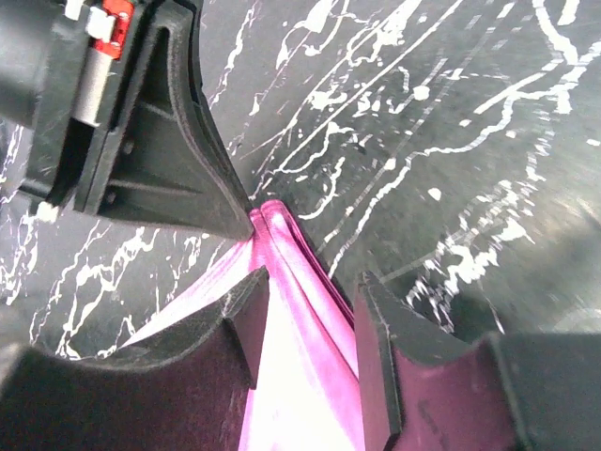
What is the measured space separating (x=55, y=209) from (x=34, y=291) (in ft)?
0.881

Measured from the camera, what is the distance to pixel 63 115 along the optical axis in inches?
5.93

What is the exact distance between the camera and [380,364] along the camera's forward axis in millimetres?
89

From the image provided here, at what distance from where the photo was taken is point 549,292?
152 mm

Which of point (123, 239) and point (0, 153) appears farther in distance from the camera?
point (0, 153)

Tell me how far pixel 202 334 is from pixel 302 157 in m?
0.153

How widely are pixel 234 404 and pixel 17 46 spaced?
5.59 inches

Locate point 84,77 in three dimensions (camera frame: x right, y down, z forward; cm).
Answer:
(-7.5, -5.1, 14.6)

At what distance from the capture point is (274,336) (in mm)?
221

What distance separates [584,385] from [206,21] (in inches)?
11.89

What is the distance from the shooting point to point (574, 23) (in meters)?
0.153

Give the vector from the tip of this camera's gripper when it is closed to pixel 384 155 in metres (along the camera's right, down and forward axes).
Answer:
(0.038, -0.053, 0.048)

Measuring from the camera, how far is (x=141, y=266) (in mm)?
301

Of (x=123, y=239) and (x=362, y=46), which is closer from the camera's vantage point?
(x=362, y=46)

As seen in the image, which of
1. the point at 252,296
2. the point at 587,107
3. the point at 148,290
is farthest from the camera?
the point at 148,290

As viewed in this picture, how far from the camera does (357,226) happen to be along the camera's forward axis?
0.203 metres

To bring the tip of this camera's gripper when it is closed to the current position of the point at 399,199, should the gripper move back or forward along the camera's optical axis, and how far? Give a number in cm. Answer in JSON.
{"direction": "forward", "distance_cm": 4.2}

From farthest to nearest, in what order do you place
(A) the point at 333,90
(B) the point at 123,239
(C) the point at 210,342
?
(B) the point at 123,239 → (A) the point at 333,90 → (C) the point at 210,342

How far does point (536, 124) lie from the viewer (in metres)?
0.159

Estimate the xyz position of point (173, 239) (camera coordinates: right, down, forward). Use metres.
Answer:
(-0.086, 0.009, 0.282)

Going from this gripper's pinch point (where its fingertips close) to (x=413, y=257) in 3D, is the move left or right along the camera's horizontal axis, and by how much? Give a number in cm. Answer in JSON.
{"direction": "right", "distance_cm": 5.0}

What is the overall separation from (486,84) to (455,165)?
0.122 feet

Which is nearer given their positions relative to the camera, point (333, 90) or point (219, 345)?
point (219, 345)

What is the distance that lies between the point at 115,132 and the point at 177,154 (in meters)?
0.031

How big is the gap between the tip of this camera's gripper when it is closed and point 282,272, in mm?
71

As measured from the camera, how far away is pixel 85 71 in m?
0.145

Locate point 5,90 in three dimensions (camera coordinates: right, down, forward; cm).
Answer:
(-10.6, -4.9, 15.4)
